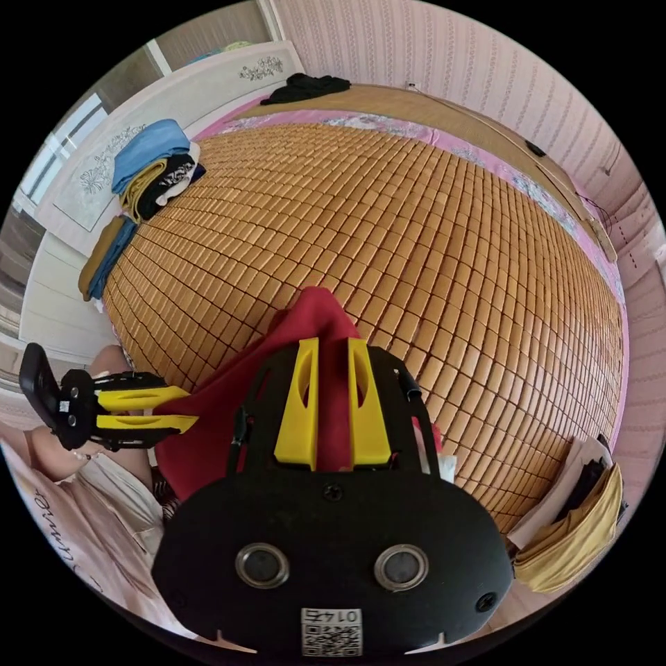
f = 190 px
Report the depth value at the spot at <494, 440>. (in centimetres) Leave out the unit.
20.1
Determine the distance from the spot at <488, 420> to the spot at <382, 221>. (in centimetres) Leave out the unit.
35.4
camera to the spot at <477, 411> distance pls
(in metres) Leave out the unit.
0.214
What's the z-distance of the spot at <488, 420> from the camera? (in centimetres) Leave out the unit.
20.9
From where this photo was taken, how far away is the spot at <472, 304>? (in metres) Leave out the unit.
0.245
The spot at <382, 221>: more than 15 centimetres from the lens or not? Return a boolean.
True
